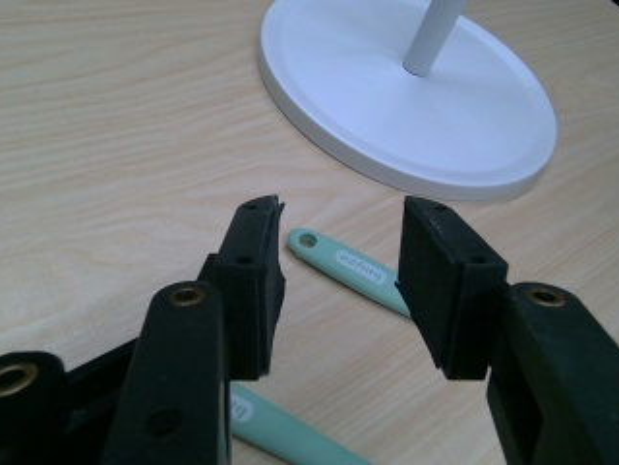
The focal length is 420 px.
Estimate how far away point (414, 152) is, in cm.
23.2
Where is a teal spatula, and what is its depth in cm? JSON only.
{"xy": [349, 270], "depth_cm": 18.1}
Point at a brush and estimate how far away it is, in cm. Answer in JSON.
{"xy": [291, 433], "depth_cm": 14.0}
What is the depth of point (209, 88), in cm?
23.6
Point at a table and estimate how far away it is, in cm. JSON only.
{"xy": [49, 124], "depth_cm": 19.5}
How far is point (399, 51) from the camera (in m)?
0.288
